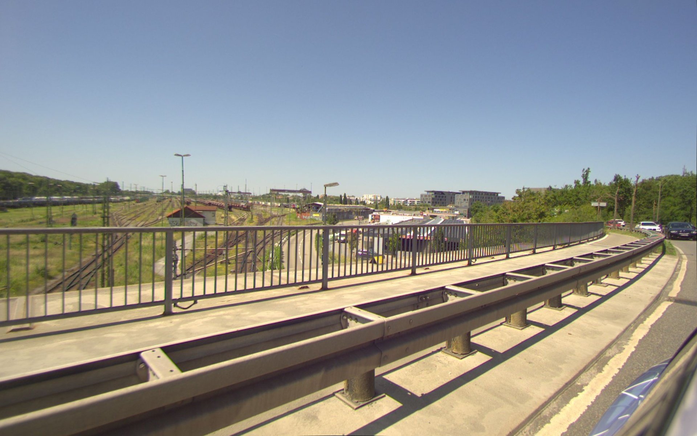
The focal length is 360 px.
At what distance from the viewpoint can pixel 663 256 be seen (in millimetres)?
12710

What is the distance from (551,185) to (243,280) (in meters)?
66.7

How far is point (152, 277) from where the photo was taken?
138 ft

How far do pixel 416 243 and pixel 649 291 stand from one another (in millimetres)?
4365

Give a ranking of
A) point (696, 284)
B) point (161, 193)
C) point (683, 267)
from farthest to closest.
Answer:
point (161, 193) > point (683, 267) > point (696, 284)

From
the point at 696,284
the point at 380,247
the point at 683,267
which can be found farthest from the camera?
the point at 683,267

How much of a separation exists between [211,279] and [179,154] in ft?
65.4

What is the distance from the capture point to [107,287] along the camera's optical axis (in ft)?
105

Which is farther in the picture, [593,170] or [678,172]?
[678,172]

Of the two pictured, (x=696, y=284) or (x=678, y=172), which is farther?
(x=678, y=172)

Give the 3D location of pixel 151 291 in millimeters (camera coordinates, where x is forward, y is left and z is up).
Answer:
(36639, 19571, -7619)

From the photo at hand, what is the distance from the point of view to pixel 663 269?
968cm

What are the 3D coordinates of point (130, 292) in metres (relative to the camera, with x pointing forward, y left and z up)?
(36.24, 21.43, -7.58)

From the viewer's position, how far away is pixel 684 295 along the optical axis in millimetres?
6832

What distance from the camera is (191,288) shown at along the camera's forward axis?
38.0 meters

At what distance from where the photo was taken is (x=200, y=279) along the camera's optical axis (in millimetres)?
42051

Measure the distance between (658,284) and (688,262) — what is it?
6.78 metres

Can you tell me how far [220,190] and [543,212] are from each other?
47.8 metres

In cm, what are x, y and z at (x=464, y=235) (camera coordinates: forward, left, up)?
(867, -289, -51)

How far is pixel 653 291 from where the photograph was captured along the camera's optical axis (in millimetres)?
6755

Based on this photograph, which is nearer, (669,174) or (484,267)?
(484,267)

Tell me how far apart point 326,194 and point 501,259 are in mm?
10731

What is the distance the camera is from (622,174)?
2831 inches
